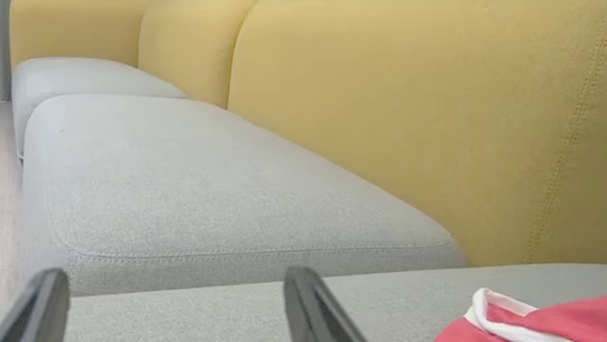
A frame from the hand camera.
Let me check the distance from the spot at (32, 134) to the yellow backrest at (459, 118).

About 83.9 centimetres apart.

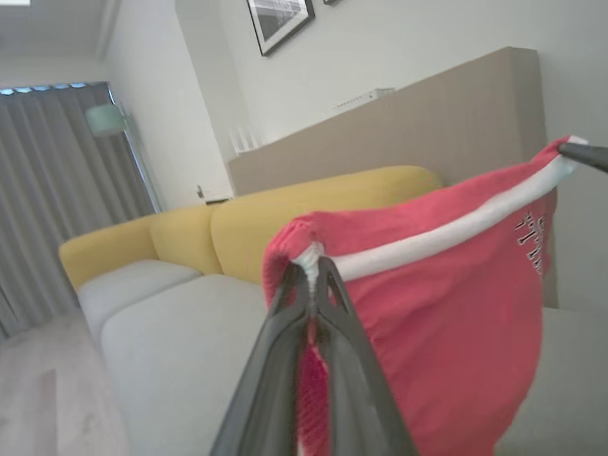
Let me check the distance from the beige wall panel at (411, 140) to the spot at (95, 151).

About 321.3 centimetres apart.

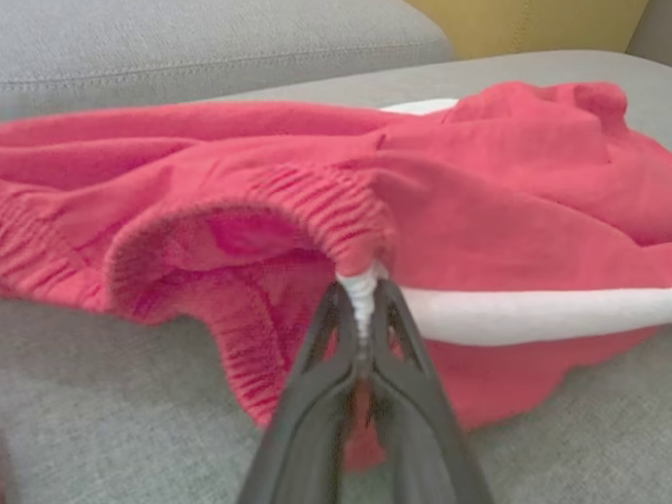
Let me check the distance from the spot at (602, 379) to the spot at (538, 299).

About 5.6 centimetres apart.

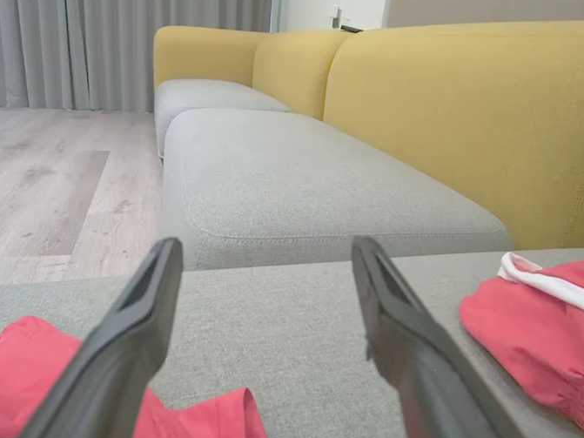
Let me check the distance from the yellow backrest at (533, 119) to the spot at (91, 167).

About 175.0 centimetres apart.

